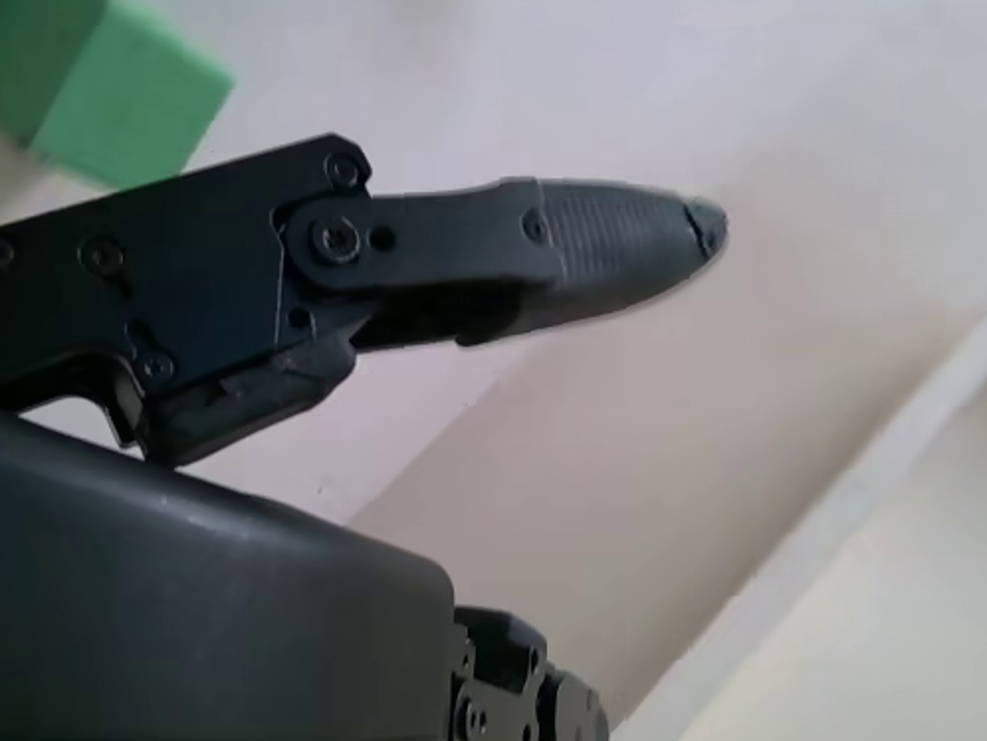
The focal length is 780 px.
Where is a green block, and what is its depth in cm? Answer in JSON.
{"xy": [102, 92], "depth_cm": 20.4}
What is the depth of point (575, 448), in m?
0.680
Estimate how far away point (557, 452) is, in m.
0.681
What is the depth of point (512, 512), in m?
0.671
